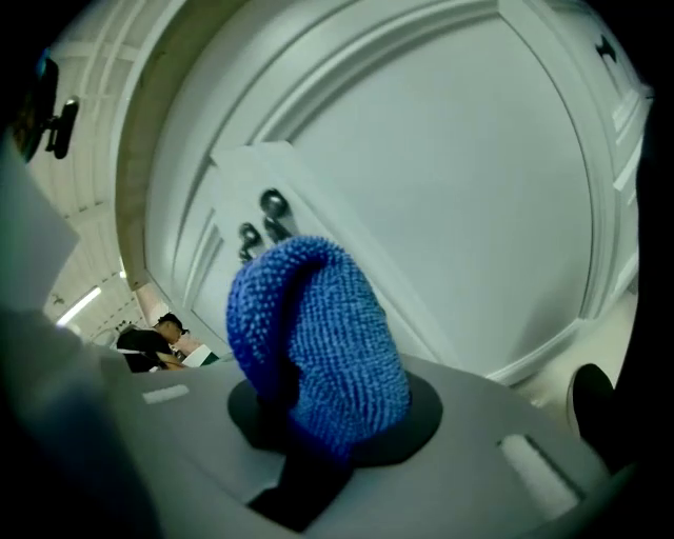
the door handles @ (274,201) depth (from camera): 3.6 inches.
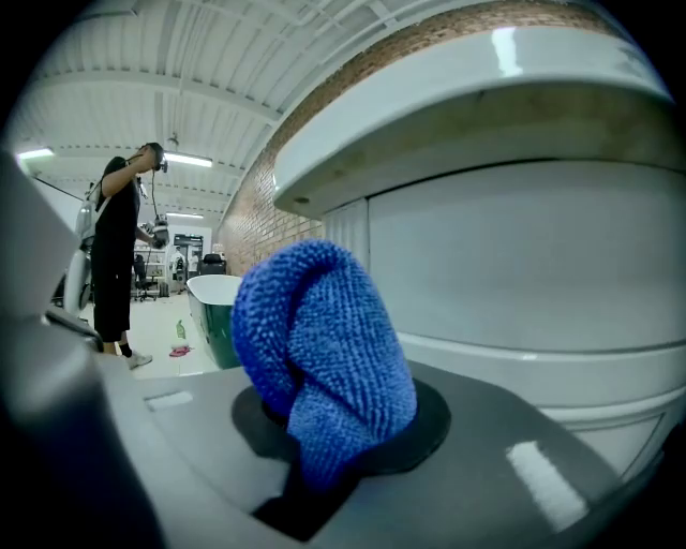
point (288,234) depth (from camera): 44.3 inches.
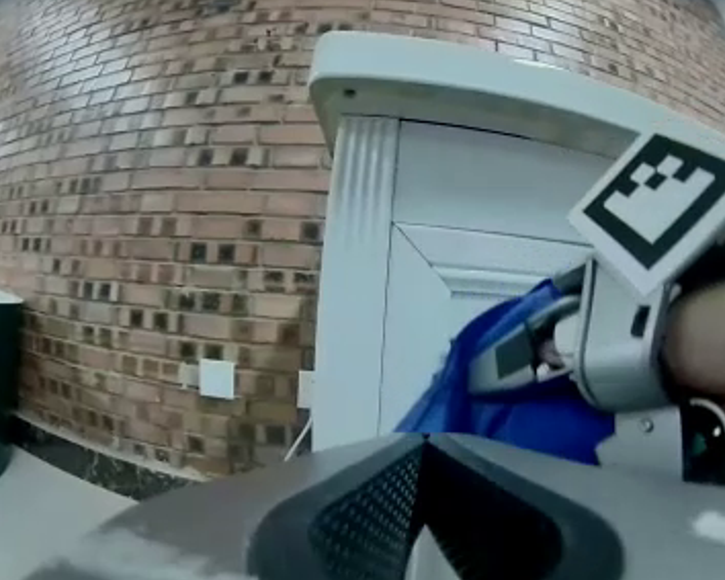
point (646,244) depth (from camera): 3.2 inches.
